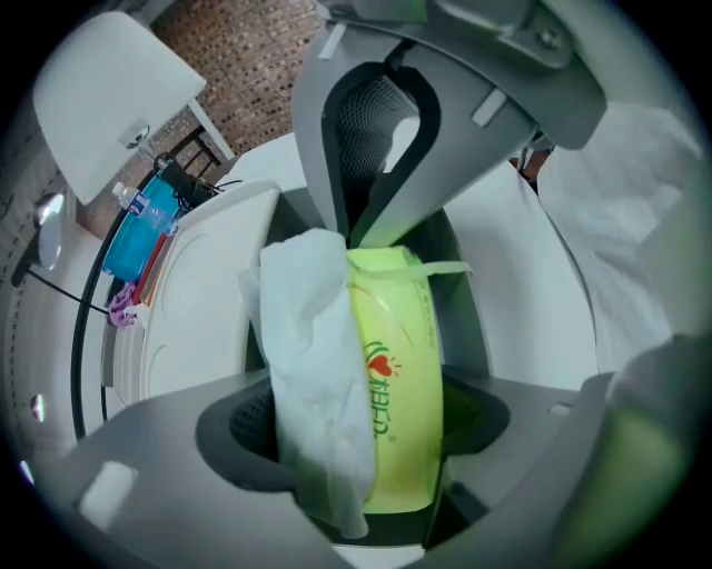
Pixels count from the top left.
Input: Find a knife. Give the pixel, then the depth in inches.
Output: I'd need a view that shows the knife, and this one doesn't.
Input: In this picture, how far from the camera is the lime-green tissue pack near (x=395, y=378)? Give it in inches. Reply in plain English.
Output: The camera is 2.9 inches from the lime-green tissue pack near (x=395, y=378).
